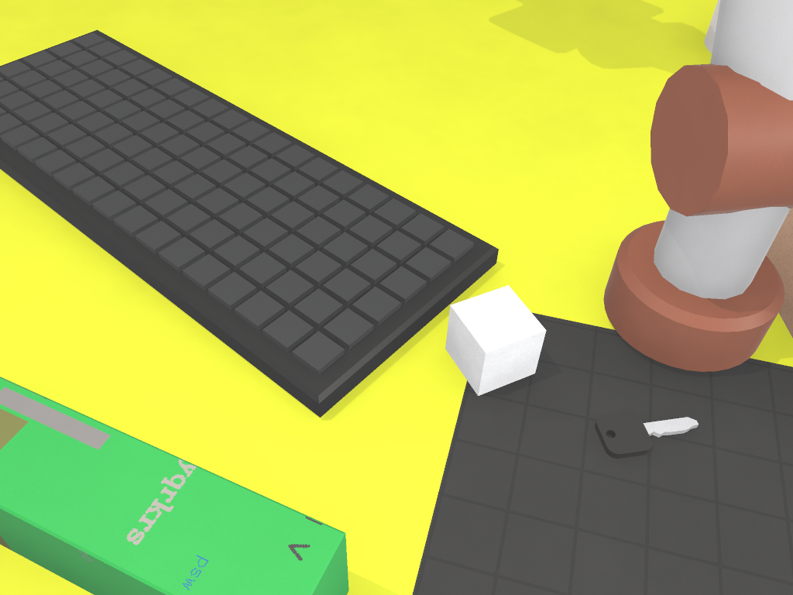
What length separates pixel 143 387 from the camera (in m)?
0.315

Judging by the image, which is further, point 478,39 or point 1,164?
point 478,39

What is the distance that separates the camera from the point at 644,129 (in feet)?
1.550

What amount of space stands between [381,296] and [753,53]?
0.584 ft

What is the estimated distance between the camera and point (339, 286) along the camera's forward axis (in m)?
0.339

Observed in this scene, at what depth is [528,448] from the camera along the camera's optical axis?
0.298 m

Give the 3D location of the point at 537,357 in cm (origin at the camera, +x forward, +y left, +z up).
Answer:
(31.7, -6.3, -2.7)

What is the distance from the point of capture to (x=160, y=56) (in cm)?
52.6

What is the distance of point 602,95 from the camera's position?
0.502 m

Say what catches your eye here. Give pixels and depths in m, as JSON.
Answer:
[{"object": "keyboard", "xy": [231, 215], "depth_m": 0.373}]

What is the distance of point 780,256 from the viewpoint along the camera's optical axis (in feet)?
1.165

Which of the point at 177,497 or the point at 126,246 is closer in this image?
the point at 177,497

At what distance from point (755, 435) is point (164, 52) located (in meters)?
0.463

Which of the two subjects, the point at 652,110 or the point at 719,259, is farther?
the point at 652,110

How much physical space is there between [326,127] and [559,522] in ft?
0.965

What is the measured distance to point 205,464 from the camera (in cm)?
28.9

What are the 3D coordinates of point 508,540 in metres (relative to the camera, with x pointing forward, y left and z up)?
(0.269, -0.042, -0.091)

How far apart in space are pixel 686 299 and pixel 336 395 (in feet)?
0.517
